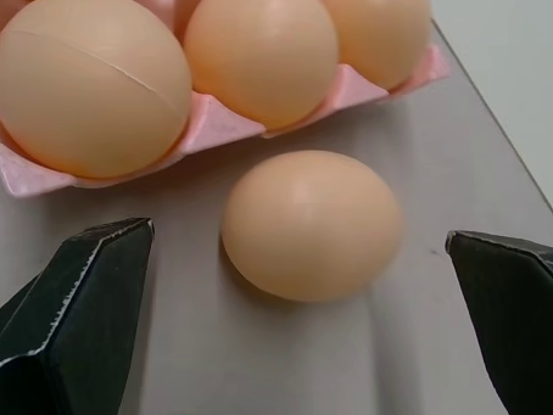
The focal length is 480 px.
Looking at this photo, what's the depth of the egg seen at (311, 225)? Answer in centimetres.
10.4
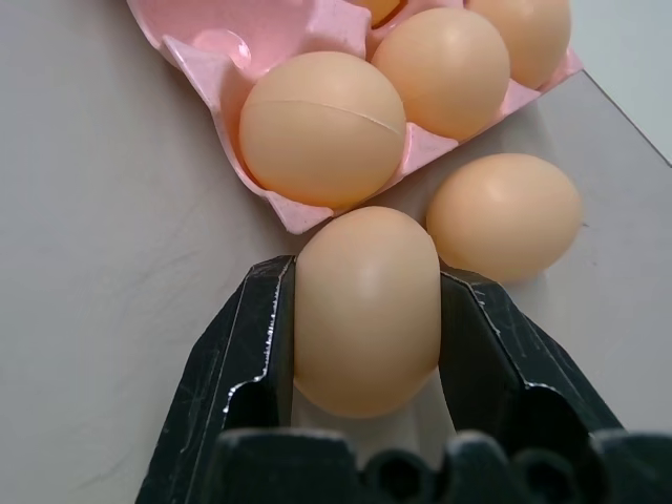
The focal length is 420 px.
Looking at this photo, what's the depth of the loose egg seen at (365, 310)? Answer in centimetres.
8.0
